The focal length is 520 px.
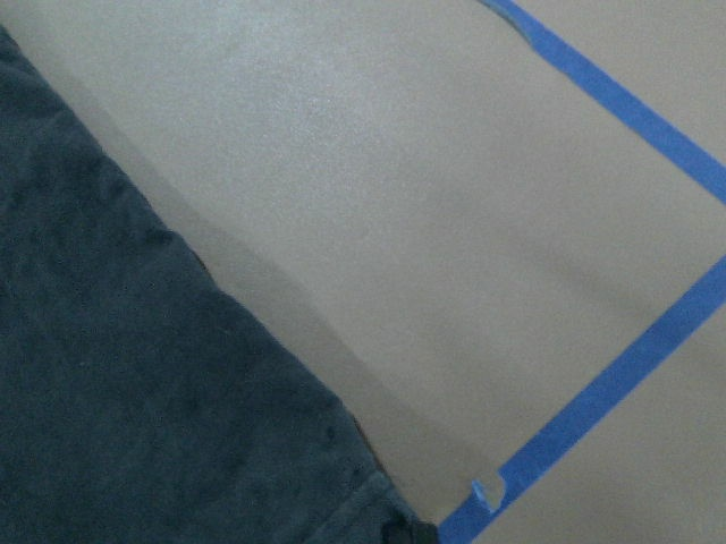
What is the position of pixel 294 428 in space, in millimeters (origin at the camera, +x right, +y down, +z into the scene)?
(-23, 53, 174)

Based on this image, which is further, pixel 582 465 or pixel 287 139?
pixel 287 139

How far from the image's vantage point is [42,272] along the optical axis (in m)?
0.209

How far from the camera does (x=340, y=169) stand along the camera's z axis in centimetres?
20.0

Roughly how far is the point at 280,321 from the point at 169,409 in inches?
1.96

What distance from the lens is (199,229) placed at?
0.675 feet

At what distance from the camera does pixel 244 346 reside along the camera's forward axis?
184 millimetres

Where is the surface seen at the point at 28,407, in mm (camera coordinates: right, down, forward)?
(-126, 52, 197)

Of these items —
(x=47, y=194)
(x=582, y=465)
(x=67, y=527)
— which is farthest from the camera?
(x=47, y=194)

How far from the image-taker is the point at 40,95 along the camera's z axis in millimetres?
225

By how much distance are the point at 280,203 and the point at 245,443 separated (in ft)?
0.290

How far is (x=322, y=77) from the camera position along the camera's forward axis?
21.0cm

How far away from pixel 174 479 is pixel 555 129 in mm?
182

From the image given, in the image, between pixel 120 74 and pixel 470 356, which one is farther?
pixel 120 74

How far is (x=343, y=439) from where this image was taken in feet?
0.556

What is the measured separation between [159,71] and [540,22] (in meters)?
0.157

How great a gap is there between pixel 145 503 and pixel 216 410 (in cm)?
4.0

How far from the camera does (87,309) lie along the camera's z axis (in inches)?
7.90

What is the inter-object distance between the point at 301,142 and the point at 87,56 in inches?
4.43

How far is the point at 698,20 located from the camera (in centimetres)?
18.8

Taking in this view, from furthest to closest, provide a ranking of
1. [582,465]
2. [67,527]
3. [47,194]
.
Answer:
[47,194]
[67,527]
[582,465]

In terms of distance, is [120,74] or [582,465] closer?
[582,465]

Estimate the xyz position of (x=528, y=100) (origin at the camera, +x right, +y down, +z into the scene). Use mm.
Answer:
(60, -63, 193)
